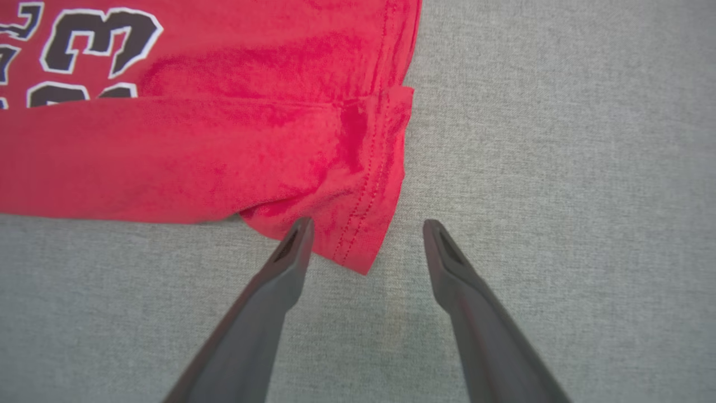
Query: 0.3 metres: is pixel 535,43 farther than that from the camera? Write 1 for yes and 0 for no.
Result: 0
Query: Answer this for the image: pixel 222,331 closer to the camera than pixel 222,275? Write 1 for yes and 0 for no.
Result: 1
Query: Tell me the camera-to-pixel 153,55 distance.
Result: 0.145 metres
